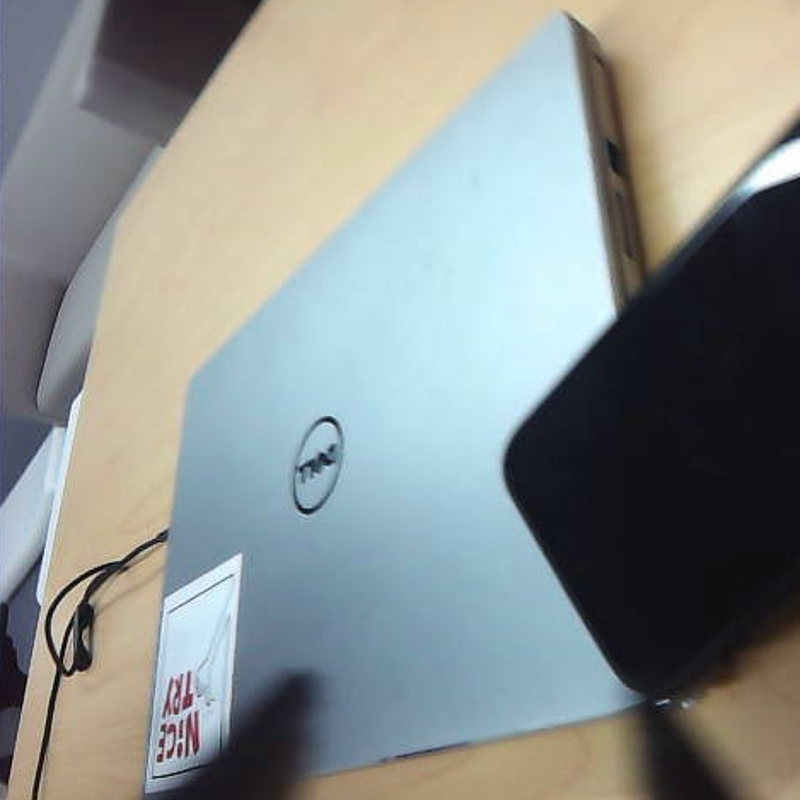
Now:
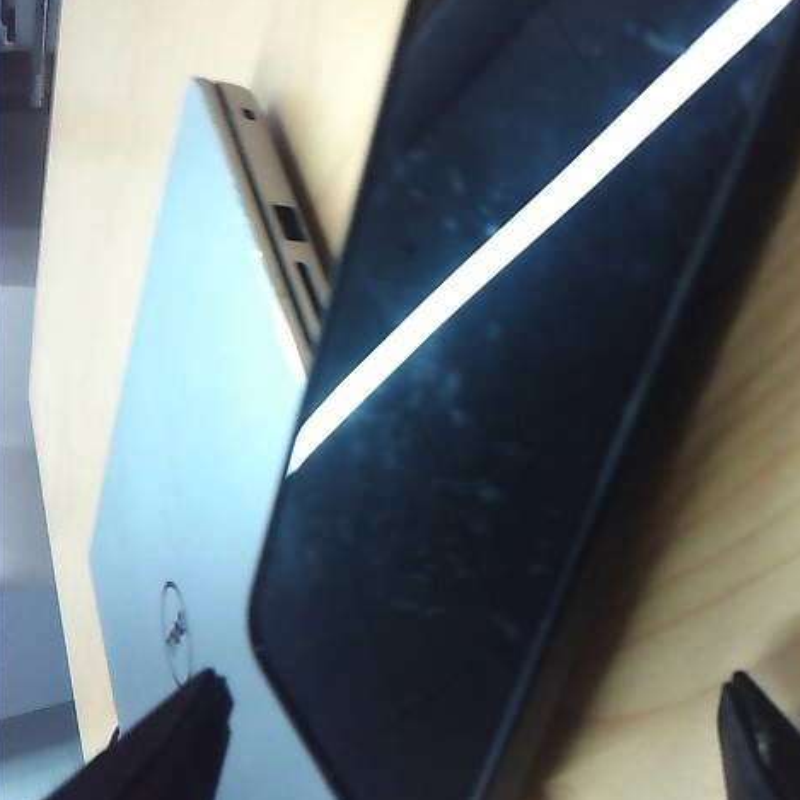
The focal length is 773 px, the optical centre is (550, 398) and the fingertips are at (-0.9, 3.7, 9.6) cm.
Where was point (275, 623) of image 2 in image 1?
[535, 456]
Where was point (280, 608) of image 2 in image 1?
[547, 445]
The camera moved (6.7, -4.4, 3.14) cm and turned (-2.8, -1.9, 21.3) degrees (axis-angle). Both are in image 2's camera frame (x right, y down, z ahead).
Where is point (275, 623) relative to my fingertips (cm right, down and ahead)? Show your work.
Match in image 1: (535, 456)
Lens distortion: small
Without the rotation = (535, 456) rotated by (2.8, 1.9, -21.3) degrees = (575, 416)
Disparity in x = 575 - 275 = 300 px
Pixels from centre = 575 - 550 = 25 px
Depth = (focal length * move right - pixels from centre * move ahead) / disparity = (773 * 6.7 - 25 * 3.14) / 300 = (5179.1 - 78.5) / 300 = 5100.6 / 300 = 17.0 cm
Right of the camera = (x - centre x) * depth / focal length = (275 - 550) * 17.0 / 773 = -6.0 cm
Down from the camera = (y - centre y) * depth / focal length = (623 - 398) * 17.0 / 773 = 4.9 cm
Offset = (right, down, depth) - fingertips = (-6.0, 4.9, 17.0) - (-0.9, 3.7, 9.6) = (-5.1, 1.2, 7.4) cm
Between the fingers? no
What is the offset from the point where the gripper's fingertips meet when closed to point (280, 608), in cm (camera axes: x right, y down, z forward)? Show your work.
Match in image 1: (547, 445)
Lens distortion: small
Without the rotation = (547, 445) rotated by (2.8, 1.9, -21.3) degrees = (582, 401)
Disparity in x = 582 - 280 = 302 px
Pixels from centre = 582 - 550 = 32 px
Depth = (focal length * move right - pixels from centre * move ahead) / disparity = (773 * 6.7 - 32 * 3.14) / 302 = (5179.1 - 100.48) / 302 = 5078.62 / 302 = 16.8 cm
Right of the camera = (x - centre x) * depth / focal length = (280 - 550) * 16.8 / 773 = -5.9 cm
Down from the camera = (y - centre y) * depth / focal length = (608 - 398) * 16.8 / 773 = 4.6 cm
Offset = (right, down, depth) - fingertips = (-5.9, 4.6, 16.8) - (-0.9, 3.7, 9.6) = (-5.0, 0.9, 7.2) cm
Between the fingers? no
